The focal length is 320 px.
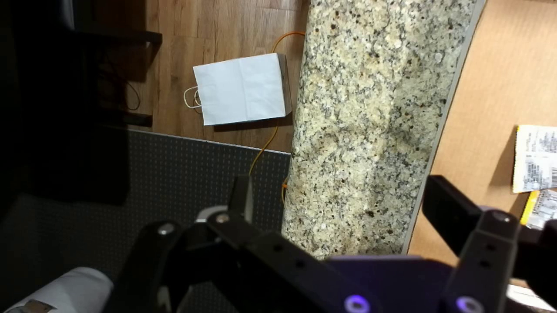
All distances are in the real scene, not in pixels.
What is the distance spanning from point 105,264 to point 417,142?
1732 mm

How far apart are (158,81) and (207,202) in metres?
0.566

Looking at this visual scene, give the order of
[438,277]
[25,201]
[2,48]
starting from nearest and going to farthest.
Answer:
[438,277], [2,48], [25,201]

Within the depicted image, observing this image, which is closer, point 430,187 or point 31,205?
point 430,187

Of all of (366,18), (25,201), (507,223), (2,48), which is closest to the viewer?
(507,223)

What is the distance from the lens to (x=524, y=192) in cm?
44.0

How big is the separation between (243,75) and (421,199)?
0.861 metres

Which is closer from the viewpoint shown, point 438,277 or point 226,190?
point 438,277

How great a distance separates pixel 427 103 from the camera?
43.0cm

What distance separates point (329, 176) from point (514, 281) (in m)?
0.325

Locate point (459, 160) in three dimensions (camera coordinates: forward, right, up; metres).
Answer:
(0.443, 0.248, -0.005)

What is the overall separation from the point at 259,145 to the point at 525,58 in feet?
3.377

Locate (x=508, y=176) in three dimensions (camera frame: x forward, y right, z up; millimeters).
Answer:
(439, 312, -27)

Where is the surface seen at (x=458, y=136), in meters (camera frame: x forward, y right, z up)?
(0.435, 0.242, 0.028)

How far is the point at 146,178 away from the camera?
1.469 meters

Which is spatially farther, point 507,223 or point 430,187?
point 430,187

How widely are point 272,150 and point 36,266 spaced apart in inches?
58.59

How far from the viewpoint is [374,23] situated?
0.413 m

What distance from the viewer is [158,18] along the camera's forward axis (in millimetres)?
1271

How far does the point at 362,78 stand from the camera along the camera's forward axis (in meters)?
0.433

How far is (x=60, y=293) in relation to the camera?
4.924 ft

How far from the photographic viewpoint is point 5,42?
48.86 inches

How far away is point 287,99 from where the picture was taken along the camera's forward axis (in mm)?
1234
